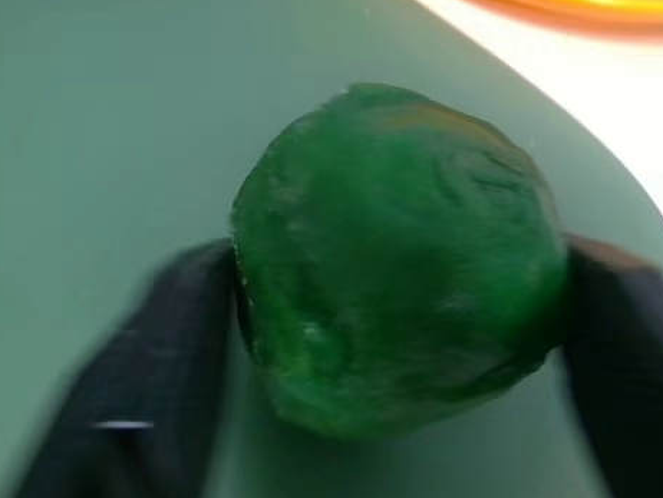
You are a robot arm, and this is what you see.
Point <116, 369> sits 7 cm from the camera.
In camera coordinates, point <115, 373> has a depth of 7 cm.
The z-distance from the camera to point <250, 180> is 9 cm.
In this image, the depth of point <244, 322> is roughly 9 cm.
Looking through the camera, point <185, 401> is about 7 cm away.
